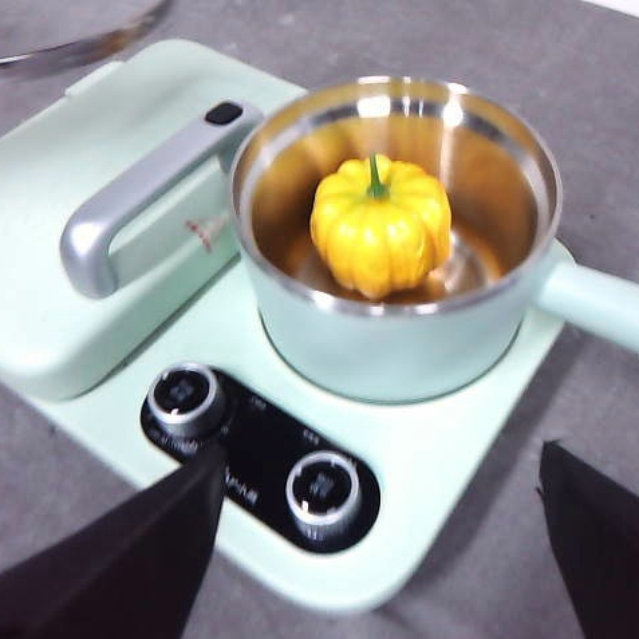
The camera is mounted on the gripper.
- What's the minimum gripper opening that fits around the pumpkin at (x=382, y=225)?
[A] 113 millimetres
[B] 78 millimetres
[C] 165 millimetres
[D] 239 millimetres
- [B]
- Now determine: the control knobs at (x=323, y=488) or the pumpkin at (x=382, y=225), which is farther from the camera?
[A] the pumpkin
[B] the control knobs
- [A]
